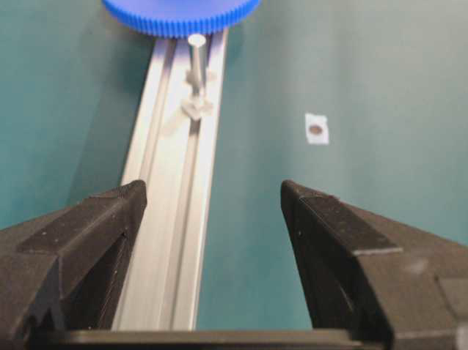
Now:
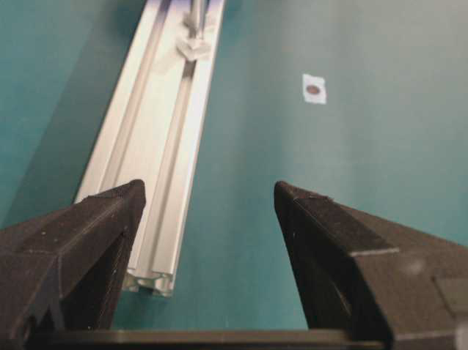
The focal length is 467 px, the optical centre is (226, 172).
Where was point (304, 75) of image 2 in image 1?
[306, 116]
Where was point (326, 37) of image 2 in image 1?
[325, 72]
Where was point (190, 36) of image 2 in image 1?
[193, 95]
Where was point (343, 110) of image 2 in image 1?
[346, 149]
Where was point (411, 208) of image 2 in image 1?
hidden
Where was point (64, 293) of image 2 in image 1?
on the gripper
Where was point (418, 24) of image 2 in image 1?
[417, 46]
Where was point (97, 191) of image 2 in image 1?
hidden
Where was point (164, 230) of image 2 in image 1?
[182, 295]
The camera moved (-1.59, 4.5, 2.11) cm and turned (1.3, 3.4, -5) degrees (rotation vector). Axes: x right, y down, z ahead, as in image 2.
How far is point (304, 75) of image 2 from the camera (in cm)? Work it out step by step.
Match in image 1: (306, 116)
Lens distortion: small
With the camera's turn undone = (306, 116) rotated by (-1.3, -3.4, 5) degrees = (282, 133)
Disparity in y = 133 - 75 = 58 px
Pixels from centre = 133 - 172 = -39 px
Depth = (focal length × move down - pixels from centre × move ahead) / disparity = (467 × 4.5 - (-39) × 2.11) / 58 = (2101.5 - (-82.29)) / 58 = 2183.79 / 58 = 37.7 cm
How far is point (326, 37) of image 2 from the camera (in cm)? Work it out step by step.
Match in image 1: (325, 72)
Lens distortion: small
With the camera's turn undone = (325, 72) rotated by (-1.3, -3.4, 5) degrees = (304, 92)
Disparity in y = 92 - 37 = 55 px
Pixels from centre = 92 - 172 = -80 px
Depth = (focal length × move down - pixels from centre × move ahead) / disparity = (467 × 4.5 - (-80) × 2.11) / 55 = (2101.5 - (-168.8)) / 55 = 2270.3 / 55 = 41.3 cm
